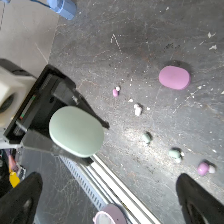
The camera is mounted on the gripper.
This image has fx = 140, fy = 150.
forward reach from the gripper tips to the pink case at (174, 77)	8.1 inches
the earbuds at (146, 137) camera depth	12.8 inches
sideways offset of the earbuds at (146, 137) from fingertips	right 3.5 inches
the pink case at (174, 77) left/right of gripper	right
